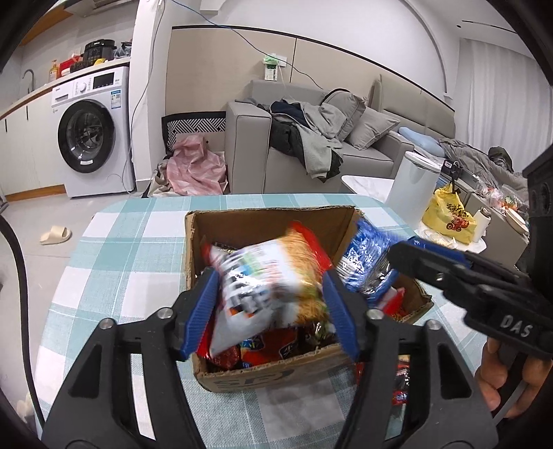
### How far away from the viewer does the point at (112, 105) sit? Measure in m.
about 1.04 meters

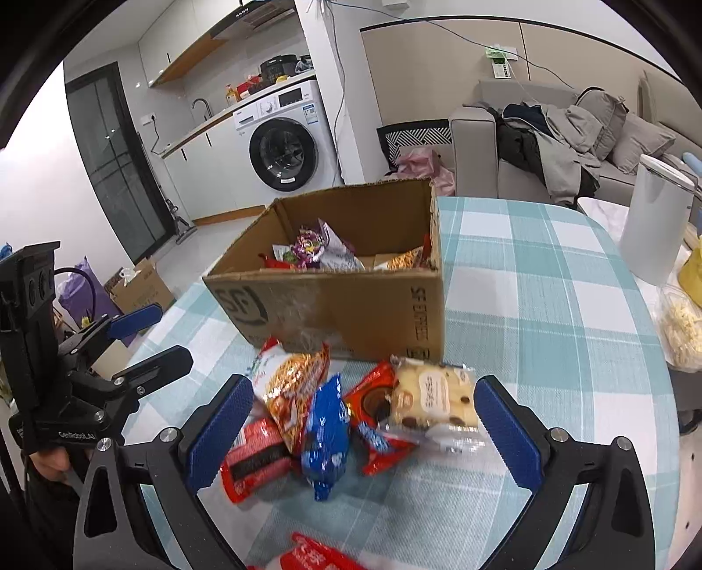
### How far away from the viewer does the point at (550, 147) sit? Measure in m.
about 0.82 meters

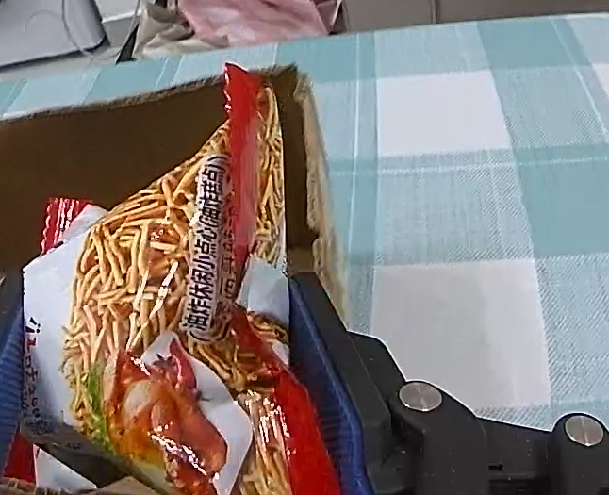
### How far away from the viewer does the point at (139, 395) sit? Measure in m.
about 0.09 meters

